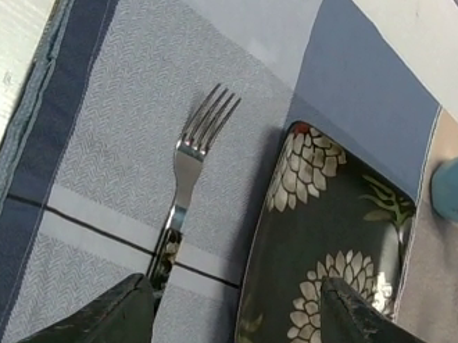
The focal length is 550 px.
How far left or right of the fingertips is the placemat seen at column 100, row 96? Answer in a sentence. The left/right displacement of the placemat seen at column 100, row 96 relative to the tool tip is 85 millimeters left.
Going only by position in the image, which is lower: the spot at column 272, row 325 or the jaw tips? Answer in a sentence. In the image, the spot at column 272, row 325 appears lower than the jaw tips.
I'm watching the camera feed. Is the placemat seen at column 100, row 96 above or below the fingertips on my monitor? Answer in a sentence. The placemat seen at column 100, row 96 appears above the fingertips in the picture.
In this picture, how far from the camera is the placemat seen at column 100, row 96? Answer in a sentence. The depth at the placemat seen at column 100, row 96 is 314 millimeters.
